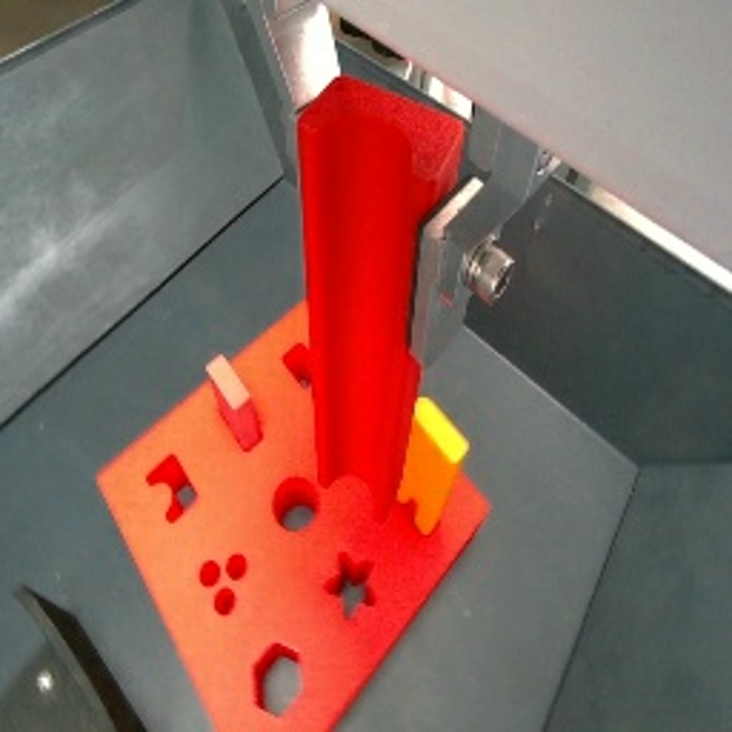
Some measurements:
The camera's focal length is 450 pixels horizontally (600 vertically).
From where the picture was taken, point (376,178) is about thirteen centimetres away.
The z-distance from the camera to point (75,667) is thirty centimetres.
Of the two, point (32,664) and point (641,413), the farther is point (641,413).
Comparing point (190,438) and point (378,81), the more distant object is point (378,81).
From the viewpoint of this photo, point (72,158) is forty-six centimetres away.
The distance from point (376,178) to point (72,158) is forty-six centimetres.
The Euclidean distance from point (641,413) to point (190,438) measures forty-one centimetres.
